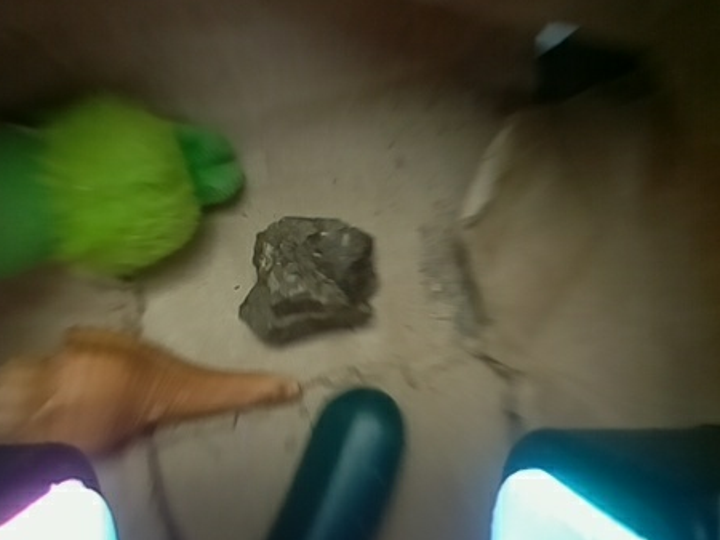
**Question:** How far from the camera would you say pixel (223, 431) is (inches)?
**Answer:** 5.6 in

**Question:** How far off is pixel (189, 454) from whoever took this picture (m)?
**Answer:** 0.139 m

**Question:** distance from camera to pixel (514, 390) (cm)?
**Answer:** 15.7 cm

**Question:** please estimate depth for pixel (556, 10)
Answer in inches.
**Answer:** 4.7 in

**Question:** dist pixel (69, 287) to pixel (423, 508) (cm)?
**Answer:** 11.7 cm

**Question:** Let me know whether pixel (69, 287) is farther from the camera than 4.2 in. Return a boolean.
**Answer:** true

